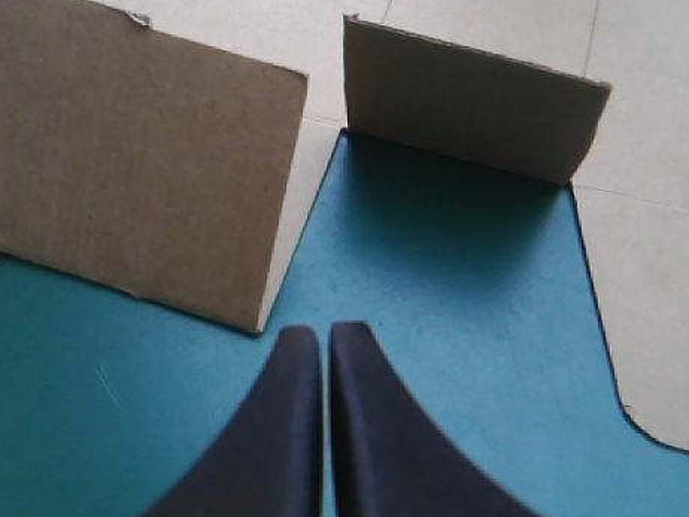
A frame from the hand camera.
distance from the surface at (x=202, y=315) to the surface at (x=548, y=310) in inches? Somewhere around 5.3 inches.
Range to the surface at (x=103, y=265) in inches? Depth: 11.4 inches.
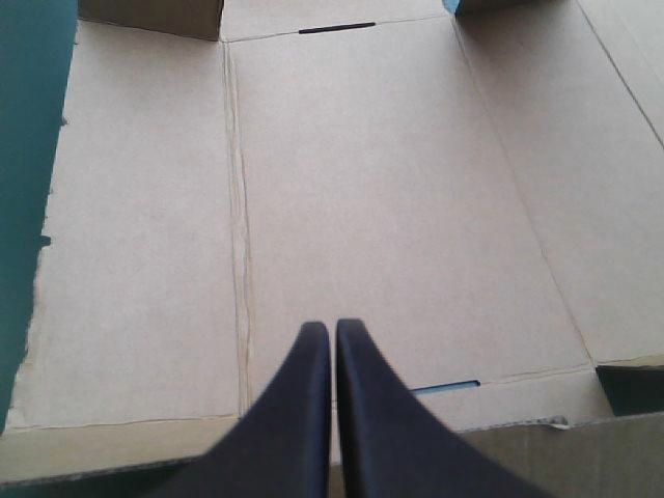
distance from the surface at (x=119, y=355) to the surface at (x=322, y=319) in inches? Somewhere around 4.3 inches.
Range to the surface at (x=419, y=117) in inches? Depth: 14.4 inches.
